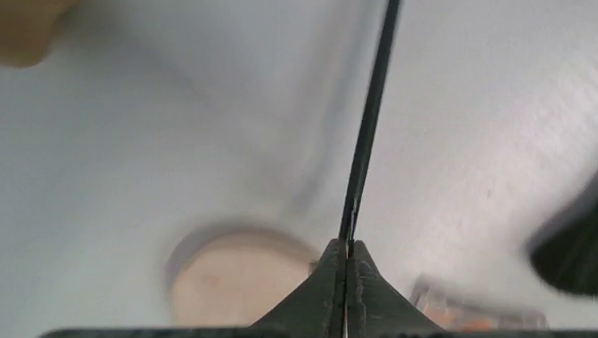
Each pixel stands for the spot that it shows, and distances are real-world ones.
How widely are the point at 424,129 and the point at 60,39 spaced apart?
5.92 inches

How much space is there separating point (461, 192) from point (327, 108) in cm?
6.7

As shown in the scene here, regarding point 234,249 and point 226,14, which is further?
point 234,249

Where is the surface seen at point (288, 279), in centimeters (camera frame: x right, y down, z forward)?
(-0.4, 5.2, 20.5)

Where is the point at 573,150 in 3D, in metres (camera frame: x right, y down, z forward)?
(0.111, -0.008, 0.166)

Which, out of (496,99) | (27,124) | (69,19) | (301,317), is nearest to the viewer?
(301,317)

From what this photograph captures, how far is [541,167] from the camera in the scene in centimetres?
17.1

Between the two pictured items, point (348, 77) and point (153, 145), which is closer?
point (348, 77)

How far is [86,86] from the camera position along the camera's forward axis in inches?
7.77

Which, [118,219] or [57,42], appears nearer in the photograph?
[57,42]

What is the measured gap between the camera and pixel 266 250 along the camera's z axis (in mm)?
201

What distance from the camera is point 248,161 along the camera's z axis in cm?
19.7

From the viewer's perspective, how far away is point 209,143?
0.646ft

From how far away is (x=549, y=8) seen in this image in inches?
5.86

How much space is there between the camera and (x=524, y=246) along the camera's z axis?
0.187m

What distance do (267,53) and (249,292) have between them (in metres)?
0.111

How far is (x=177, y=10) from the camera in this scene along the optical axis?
17.6 centimetres

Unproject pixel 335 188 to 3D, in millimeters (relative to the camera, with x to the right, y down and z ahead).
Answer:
(17, 9, 194)

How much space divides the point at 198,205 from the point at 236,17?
0.086 metres

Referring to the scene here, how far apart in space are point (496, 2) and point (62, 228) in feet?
0.730

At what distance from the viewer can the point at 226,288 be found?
0.702 feet

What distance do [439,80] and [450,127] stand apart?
0.020m

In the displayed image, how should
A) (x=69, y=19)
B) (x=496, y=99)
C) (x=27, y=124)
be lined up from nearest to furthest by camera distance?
(x=496, y=99) → (x=69, y=19) → (x=27, y=124)
